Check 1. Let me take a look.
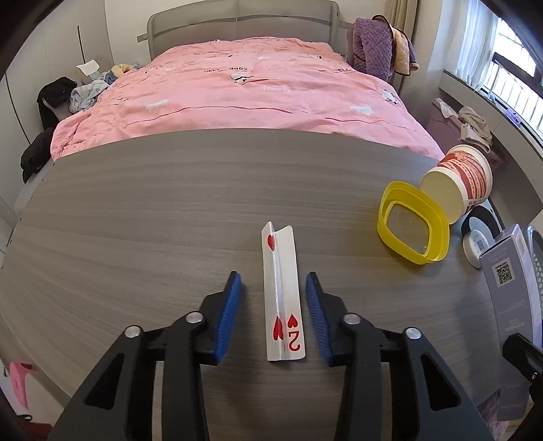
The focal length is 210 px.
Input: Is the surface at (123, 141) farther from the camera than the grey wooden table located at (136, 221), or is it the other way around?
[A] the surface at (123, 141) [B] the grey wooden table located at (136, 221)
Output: A
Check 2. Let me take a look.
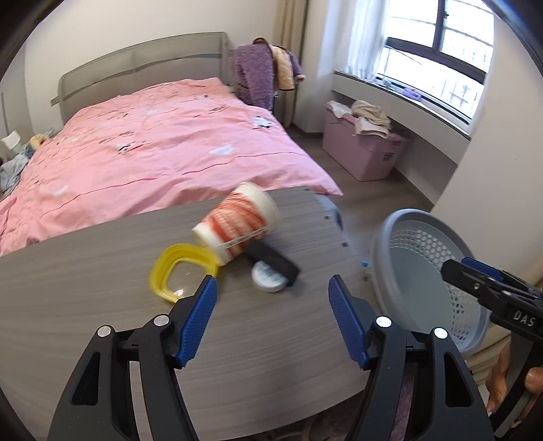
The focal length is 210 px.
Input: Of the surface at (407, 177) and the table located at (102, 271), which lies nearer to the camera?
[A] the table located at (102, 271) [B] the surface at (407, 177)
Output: A
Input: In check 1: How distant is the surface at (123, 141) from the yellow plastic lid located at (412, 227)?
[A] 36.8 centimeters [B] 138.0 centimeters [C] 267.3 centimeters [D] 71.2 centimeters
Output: A
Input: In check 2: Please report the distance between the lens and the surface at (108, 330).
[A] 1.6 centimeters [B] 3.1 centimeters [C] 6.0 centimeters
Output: C
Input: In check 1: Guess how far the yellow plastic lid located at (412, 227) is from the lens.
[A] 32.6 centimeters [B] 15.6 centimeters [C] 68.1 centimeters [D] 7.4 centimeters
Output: B
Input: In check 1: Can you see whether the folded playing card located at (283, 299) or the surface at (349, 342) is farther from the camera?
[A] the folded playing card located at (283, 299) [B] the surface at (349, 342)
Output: A
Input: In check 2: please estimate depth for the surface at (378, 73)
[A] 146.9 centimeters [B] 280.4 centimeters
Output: A
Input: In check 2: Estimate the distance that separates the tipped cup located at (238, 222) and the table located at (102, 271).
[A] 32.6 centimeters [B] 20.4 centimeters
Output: B
